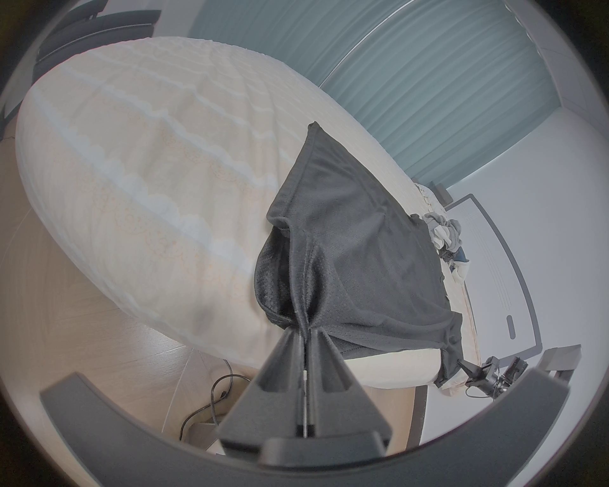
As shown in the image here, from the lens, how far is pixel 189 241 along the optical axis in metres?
0.093

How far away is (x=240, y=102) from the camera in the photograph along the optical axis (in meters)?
0.192

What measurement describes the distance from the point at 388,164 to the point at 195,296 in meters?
0.960

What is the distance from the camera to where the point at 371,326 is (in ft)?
0.491

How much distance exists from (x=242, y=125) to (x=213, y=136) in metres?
0.052

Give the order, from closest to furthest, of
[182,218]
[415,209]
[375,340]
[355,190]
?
[182,218] → [375,340] → [355,190] → [415,209]

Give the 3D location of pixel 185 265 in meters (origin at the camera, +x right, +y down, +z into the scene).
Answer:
(-0.073, 0.013, 0.088)

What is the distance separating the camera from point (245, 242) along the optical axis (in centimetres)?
11.6

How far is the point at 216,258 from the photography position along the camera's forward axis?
0.328ft

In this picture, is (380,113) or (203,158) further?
(380,113)

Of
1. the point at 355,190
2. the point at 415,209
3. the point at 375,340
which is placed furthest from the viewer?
the point at 415,209

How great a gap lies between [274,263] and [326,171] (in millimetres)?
177

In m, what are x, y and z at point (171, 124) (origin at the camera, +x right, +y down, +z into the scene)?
(-0.128, -0.115, 0.109)

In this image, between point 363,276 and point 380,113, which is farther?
point 380,113

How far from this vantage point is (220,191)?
11.9 cm

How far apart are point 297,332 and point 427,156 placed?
2.055 m

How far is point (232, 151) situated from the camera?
14.4 cm

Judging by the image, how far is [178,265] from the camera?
3.35 inches

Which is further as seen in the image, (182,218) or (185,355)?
(185,355)

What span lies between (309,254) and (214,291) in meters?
0.071

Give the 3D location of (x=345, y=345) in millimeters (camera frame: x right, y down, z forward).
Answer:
(36, 89, 128)

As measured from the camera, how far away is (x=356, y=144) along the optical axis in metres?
0.504

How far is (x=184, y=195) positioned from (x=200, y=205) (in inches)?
0.59
